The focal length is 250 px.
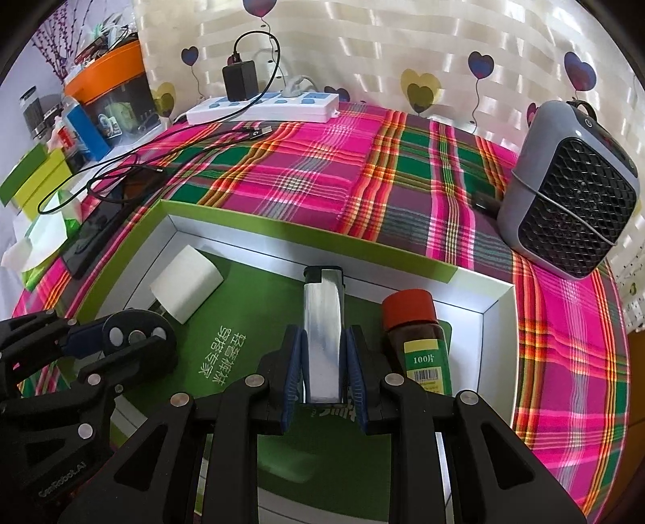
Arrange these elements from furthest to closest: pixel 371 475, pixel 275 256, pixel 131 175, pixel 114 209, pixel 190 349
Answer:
1. pixel 131 175
2. pixel 114 209
3. pixel 275 256
4. pixel 190 349
5. pixel 371 475

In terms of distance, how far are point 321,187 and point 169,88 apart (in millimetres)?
406

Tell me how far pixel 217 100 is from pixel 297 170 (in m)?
0.280

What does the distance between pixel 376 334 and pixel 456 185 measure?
178 millimetres

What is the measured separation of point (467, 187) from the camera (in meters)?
0.209

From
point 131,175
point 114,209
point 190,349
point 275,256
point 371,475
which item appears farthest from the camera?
point 131,175

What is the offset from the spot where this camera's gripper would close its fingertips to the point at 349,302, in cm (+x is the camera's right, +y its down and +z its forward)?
(1.5, -1.8, 1.0)

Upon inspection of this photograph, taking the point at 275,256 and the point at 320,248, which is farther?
the point at 275,256

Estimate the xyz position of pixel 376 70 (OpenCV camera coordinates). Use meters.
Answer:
(0.085, -0.305, 0.281)

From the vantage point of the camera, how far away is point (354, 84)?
31.3 centimetres

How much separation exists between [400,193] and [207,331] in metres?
0.180

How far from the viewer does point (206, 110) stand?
0.307 m

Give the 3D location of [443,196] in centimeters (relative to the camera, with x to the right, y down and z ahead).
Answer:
(10.8, -6.5, 19.3)

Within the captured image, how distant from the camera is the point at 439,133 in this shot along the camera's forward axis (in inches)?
11.17

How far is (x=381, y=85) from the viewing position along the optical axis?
0.300 meters

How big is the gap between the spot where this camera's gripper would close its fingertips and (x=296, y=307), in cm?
2.4

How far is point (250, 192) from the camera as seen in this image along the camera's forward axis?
20.0 cm

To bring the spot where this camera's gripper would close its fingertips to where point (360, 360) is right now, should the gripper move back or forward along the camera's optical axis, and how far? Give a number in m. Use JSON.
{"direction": "back", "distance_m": 0.040}

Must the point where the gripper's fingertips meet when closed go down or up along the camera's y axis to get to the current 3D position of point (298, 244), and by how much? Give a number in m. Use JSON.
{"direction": "up", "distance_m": 0.051}

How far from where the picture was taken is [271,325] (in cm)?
13.3

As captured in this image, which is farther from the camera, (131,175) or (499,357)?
(131,175)

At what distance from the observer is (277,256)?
0.154 meters

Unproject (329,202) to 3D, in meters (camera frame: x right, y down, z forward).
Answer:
(0.007, -0.053, 0.190)

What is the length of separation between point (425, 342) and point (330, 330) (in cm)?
4.8

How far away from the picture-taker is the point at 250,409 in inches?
2.63

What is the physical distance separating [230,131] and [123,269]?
233 mm

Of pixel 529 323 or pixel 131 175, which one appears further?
pixel 131 175
